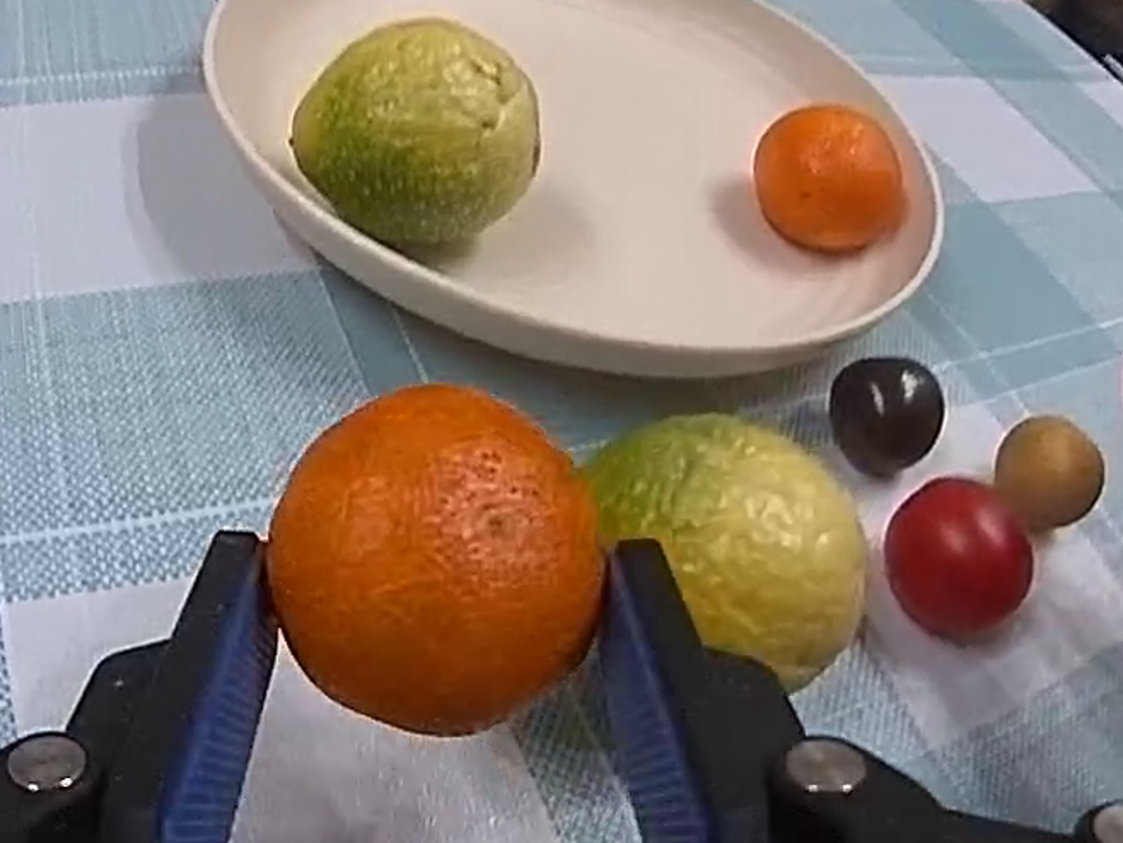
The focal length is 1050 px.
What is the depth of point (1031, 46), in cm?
43.5
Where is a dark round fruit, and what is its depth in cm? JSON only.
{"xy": [888, 418], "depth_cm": 20.4}
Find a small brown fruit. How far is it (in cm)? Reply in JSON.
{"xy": [1050, 470], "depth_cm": 19.5}
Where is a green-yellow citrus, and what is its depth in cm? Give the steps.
Location: (418, 132)
Opposite edges: (339, 51), (503, 215)
Size in pixels = √((503 - 339)² + (215 - 51)²) = 232 px
True size ≈ 4.9 cm
Distance = focal length × true size / size in pixels = 1050 × 4.9 / 232 = 22.2 cm
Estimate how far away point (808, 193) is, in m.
0.25
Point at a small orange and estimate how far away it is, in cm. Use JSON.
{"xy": [828, 180], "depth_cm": 25.1}
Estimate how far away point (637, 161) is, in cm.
28.2
